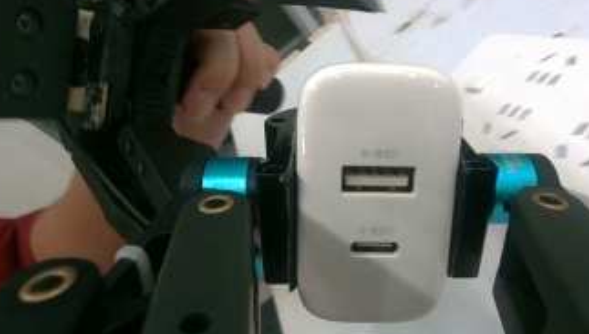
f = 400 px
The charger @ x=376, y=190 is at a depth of 0.089 m.
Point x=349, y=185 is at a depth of 0.090 m.
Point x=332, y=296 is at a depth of 0.095 m.
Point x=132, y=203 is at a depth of 0.152 m.
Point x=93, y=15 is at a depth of 0.153 m.
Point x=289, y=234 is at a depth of 0.092 m.
